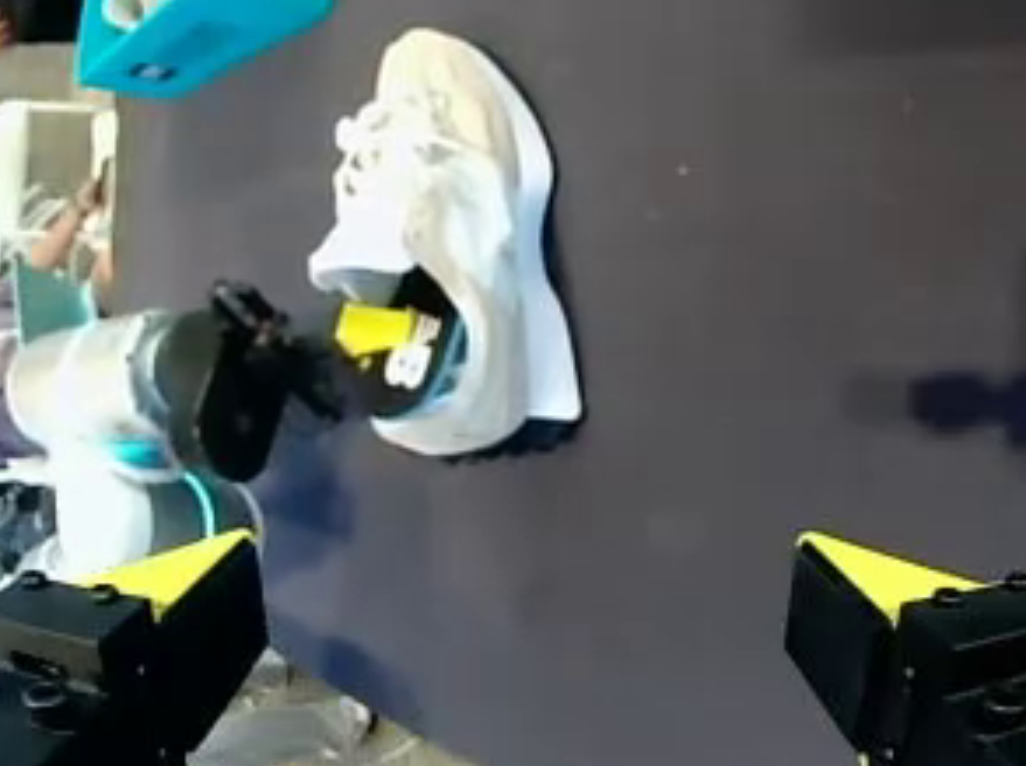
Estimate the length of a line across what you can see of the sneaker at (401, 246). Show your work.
Real size ≈ 13.6 cm
Edges: (314, 257), (540, 230)
Size in pixels = √((540 − 314)² + (257 − 230)²) = 228 px
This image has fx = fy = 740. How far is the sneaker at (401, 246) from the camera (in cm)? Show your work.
Distance from the camera = focal length × real size / size in pixels = 740 × 13.6 / 228 = 44.1 cm
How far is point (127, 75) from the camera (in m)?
0.73
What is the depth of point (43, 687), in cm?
5.7
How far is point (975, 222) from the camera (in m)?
0.31
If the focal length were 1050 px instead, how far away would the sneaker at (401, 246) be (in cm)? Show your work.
Distance from the camera = focal length × real size / size in pixels = 1050 × 13.6 / 228 = 62.6 cm
